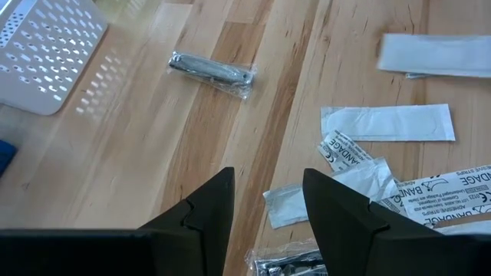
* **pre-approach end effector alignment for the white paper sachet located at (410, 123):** right 4 in, up 0 in
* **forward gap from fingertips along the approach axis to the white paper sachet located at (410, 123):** 3 in
